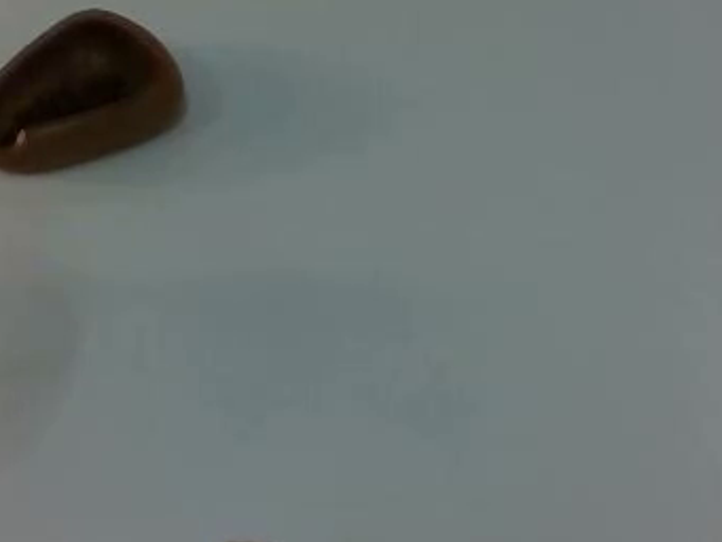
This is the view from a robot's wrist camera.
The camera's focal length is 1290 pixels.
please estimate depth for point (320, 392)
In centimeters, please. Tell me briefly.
The camera sees point (320, 392) at a depth of 47.3 cm.
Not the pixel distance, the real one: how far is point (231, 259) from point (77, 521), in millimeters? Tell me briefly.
Taking depth into account, point (231, 259) and point (77, 521) are 127 mm apart.
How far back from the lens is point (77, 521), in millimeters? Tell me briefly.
In camera coordinates, point (77, 521) has a depth of 441 mm.
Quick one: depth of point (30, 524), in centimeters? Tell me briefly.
The range from the camera to point (30, 524) is 44.1 cm.
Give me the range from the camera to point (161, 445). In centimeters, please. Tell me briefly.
Relative to the camera, point (161, 445) sits at a depth of 46.0 cm.
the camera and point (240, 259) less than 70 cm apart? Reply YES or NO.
YES.
